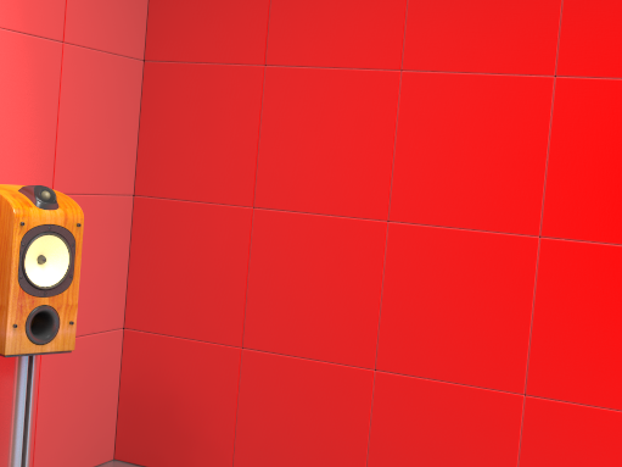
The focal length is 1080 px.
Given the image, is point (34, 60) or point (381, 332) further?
point (381, 332)

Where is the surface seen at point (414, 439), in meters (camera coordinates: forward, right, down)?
(3.59, 0.34, 0.68)

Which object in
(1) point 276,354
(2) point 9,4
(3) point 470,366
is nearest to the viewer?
(2) point 9,4

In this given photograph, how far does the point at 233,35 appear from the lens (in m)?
3.82

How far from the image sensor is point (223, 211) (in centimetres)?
385

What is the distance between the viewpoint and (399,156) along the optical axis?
141 inches

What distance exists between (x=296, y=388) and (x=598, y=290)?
42.2 inches

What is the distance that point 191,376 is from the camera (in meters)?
3.91

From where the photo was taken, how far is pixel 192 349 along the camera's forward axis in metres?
3.91

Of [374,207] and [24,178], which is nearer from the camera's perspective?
[24,178]

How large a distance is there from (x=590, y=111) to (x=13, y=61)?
1.78 metres

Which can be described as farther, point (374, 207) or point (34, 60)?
point (374, 207)

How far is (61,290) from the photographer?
2.69 m

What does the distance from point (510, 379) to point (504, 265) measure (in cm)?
36

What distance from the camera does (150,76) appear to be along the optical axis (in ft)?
13.0

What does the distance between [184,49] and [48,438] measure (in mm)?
1455

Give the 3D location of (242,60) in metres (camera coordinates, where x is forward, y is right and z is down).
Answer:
(3.80, -0.24, -0.61)

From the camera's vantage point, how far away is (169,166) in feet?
12.9

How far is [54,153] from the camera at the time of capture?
3.52 meters

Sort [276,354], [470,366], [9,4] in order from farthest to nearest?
[276,354]
[470,366]
[9,4]

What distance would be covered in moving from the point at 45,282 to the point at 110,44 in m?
1.34

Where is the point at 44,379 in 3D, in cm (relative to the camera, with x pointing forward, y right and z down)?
(360, -90, 49)

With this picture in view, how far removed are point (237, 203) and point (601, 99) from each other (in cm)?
128
